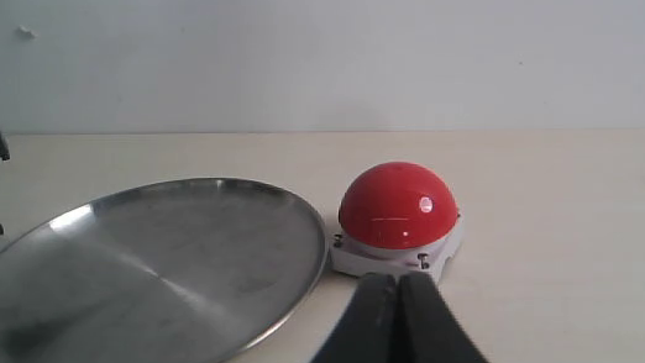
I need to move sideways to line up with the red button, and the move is 0.7 centimeters to the right.
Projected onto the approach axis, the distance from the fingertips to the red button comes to 30.6 centimeters.
